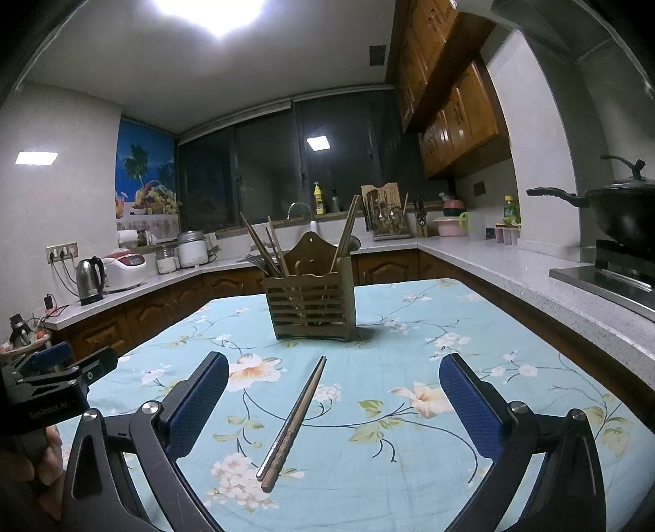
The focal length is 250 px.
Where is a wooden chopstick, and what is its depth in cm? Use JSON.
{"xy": [276, 457], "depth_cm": 17.9}
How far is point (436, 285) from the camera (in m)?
0.655
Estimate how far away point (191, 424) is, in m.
0.067
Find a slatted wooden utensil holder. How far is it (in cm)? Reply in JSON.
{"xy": [310, 303], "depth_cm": 41.9}
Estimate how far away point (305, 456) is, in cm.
18.1
